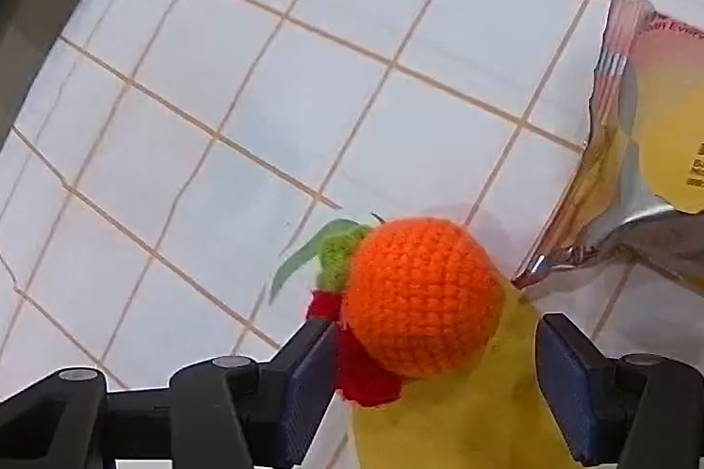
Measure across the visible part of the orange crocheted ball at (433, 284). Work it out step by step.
Real size ≈ 3.5 cm
Edges: (360, 342), (480, 247)
Size in pixels = √((480 − 360)² + (342 − 247)²) = 153 px
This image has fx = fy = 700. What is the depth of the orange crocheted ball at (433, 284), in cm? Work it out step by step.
Depth = focal length × real size / size in pixels = 700 × 3.5 / 153 = 16.0 cm
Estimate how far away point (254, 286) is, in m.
0.217
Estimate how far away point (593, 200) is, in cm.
15.4
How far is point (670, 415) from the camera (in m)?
0.084
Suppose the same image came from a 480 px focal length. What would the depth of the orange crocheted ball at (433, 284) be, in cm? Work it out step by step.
Depth = focal length × real size / size in pixels = 480 × 3.5 / 153 = 11.0 cm
